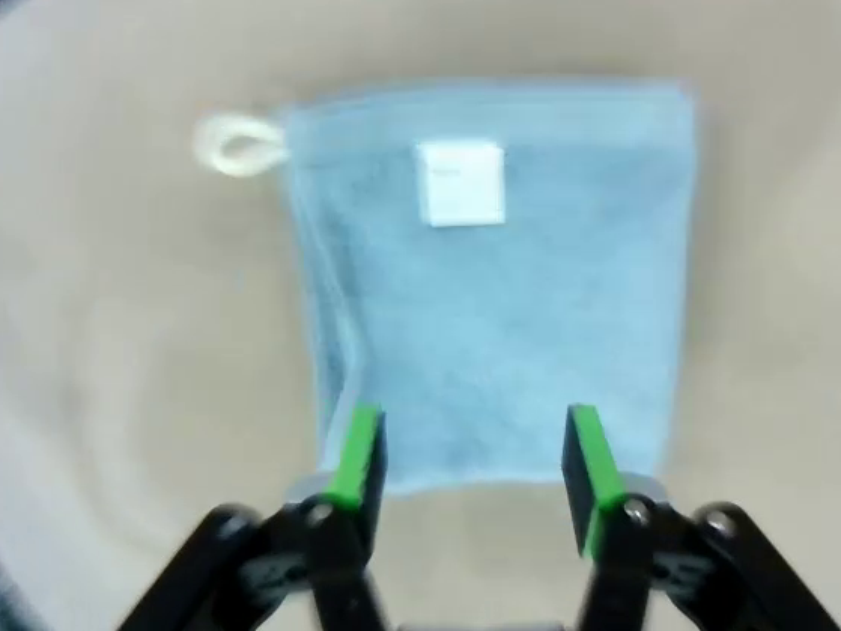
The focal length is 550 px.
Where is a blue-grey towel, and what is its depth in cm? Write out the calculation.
Position in the image: (471, 330)
Endpoints: (306, 296), (685, 267)
Apparent size = √((685 − 306)² + (296 − 267)²) = 380 px
Physical size ≈ 17.0 cm
Distance = focal length × physical size ÷ apparent size = 550 × 17.0 ÷ 380 = 24.6 cm
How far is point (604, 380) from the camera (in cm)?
24.1
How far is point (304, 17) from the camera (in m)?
0.217
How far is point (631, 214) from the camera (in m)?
0.218
